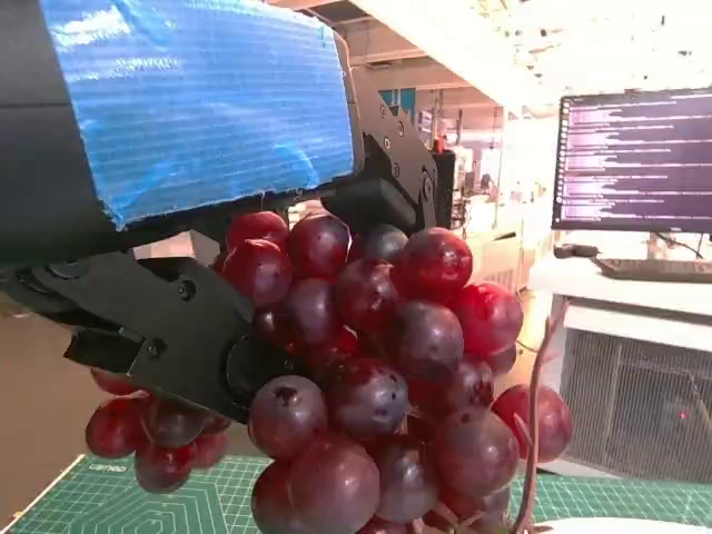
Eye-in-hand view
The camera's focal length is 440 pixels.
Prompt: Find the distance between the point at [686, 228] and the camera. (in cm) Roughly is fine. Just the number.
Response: 110

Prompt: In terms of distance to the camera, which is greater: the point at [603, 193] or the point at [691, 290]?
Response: point at [603, 193]

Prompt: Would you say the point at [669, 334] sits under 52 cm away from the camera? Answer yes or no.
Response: no

